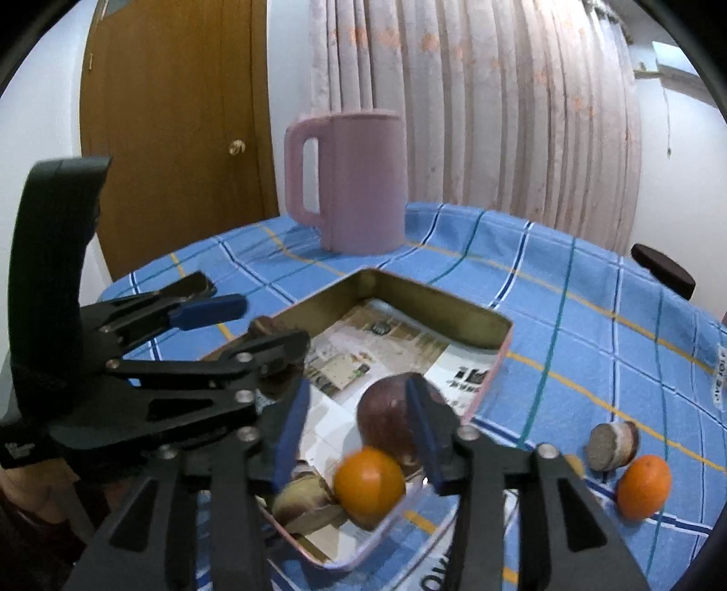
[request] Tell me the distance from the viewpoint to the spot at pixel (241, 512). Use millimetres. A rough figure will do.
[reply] I'd estimate 46 mm.
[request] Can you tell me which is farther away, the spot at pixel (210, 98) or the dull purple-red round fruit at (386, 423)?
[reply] That would be the spot at pixel (210, 98).
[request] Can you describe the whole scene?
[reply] A black gripper reaches over a table or bed covered in checked cloth, where a tray lined with printed paper holds several round, fruit-like items. A few more small items lie on the cloth to the right, and a large jug stands behind the tray. A closed door, long curtains and pale walls are in the background.
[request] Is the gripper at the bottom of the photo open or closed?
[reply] It is open.
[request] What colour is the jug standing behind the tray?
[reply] The jug is a dusty pink.
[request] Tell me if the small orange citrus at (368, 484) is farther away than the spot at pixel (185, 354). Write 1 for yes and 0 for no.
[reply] 0
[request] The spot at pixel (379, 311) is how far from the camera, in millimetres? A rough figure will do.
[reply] Depth: 270 mm.
